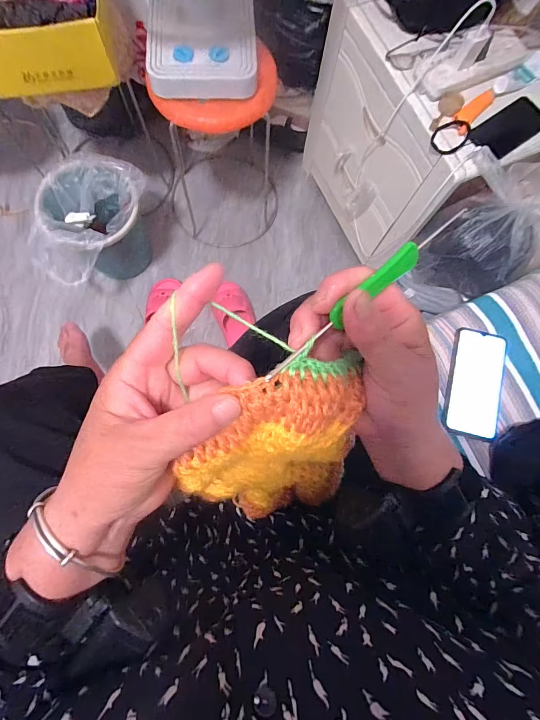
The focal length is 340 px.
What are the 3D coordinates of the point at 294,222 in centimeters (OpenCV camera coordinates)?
(8.4, -47.2, 118.1)

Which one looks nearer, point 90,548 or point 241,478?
point 90,548

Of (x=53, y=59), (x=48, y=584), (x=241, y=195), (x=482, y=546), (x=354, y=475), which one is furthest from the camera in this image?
(x=241, y=195)

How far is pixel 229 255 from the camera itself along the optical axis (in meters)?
1.144

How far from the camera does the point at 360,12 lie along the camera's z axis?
29.94 inches

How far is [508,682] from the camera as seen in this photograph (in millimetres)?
173

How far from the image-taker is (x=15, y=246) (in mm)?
1111

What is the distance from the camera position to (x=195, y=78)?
0.711m

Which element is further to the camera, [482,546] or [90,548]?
[482,546]

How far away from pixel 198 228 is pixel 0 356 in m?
0.716

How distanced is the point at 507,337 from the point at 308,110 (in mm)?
957

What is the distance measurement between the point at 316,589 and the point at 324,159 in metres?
1.158

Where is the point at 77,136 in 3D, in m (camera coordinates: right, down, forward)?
(-0.697, -0.809, 1.246)

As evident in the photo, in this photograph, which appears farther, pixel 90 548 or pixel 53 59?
pixel 53 59

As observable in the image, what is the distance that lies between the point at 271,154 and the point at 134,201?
600mm

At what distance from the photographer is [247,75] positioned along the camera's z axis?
28.54 inches

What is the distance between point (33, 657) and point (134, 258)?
104.0 centimetres

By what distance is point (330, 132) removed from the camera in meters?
0.996

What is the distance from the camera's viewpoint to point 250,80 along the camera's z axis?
72.8 cm

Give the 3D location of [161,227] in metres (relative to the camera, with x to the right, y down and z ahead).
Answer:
(-0.364, -0.443, 1.150)

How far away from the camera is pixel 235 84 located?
0.727 metres

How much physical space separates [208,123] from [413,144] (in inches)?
17.51

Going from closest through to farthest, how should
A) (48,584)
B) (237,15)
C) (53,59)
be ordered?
(48,584) → (53,59) → (237,15)
